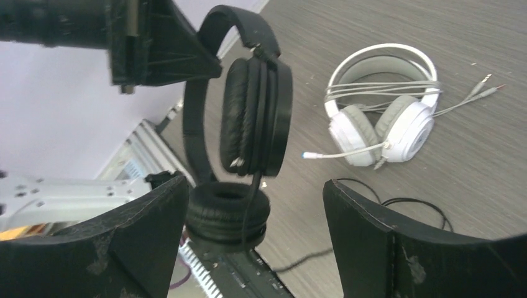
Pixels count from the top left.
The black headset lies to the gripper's left.
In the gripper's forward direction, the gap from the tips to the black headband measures 0.118 m.
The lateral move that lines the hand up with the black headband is 0.022 m to the left.
